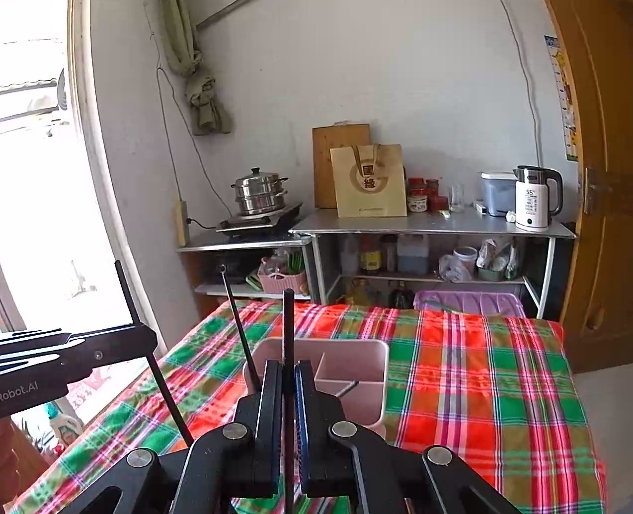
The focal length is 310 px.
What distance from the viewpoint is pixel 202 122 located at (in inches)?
62.23

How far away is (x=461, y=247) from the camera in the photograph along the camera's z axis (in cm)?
147.0

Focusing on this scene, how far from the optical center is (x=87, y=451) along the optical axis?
306 millimetres

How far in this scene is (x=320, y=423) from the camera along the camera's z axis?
8.0 centimetres

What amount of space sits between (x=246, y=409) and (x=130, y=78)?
1.651m

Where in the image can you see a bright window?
(13, 158)

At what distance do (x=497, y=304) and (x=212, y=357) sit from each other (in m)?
1.253

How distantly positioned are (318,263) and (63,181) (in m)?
2.946

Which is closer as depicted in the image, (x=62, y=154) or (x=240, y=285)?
(x=240, y=285)

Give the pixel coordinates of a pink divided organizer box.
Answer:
(327, 382)

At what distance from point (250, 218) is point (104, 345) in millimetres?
1312

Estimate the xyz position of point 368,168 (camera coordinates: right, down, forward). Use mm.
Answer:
(230, -386, 1275)

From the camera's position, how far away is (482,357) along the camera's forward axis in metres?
0.445

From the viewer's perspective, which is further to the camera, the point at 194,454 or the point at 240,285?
the point at 240,285

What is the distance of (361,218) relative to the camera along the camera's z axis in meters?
1.360

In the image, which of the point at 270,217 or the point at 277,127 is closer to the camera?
the point at 270,217

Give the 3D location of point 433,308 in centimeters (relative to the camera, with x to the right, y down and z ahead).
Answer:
(53.5, 21.9, 130.6)

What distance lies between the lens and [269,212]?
4.689ft

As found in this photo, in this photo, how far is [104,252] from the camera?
123.2cm
